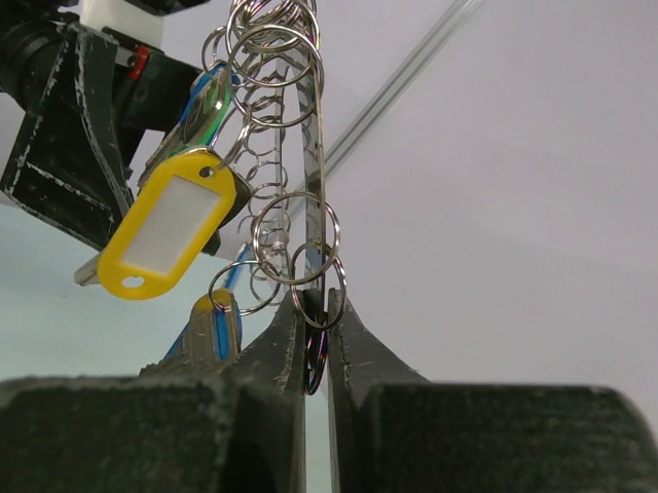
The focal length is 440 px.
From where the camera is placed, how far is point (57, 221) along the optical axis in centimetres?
23.3

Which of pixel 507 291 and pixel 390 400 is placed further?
pixel 507 291

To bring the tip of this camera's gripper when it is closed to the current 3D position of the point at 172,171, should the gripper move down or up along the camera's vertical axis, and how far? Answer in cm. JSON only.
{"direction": "up", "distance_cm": 3.7}

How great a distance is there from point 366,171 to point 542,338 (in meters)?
0.465

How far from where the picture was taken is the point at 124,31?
253 mm

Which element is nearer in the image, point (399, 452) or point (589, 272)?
point (399, 452)

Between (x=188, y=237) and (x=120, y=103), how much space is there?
18.8cm

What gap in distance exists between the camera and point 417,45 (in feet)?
2.886

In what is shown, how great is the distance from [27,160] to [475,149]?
704 mm

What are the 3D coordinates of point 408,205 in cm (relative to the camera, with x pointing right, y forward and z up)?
(15.0, 84.2, 7.7)

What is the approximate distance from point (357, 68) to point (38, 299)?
0.670 m

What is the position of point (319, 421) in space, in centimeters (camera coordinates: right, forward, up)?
(-0.2, 10.1, -4.0)

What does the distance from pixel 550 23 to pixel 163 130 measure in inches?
28.32

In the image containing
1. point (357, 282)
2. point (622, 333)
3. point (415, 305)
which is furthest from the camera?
point (357, 282)

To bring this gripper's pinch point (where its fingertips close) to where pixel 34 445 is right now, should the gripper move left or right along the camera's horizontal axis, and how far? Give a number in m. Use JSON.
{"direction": "left", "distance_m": 0.018}

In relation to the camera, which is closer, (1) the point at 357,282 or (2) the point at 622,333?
(2) the point at 622,333

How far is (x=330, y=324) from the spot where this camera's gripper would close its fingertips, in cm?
4.0

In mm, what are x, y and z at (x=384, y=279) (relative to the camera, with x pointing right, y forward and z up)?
(103, 840, -63)

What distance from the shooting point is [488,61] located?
2.623ft

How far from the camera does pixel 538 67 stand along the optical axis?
2.428 ft

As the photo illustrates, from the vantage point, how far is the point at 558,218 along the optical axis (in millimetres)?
669

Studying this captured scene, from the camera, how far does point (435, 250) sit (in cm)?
78.7

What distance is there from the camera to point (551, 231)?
67.2 cm

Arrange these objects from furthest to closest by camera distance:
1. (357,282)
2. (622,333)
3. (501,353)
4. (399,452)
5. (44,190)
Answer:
(357,282)
(501,353)
(622,333)
(44,190)
(399,452)

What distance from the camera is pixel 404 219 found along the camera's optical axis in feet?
2.757

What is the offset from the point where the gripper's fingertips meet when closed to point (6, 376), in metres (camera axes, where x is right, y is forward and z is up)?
(-0.359, 0.335, -0.129)

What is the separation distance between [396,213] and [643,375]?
459mm
